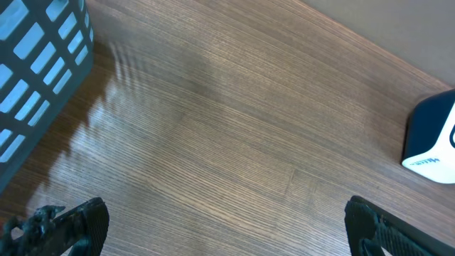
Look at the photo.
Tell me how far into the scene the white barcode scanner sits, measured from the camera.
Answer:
31.1 centimeters
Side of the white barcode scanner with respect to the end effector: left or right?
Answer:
right
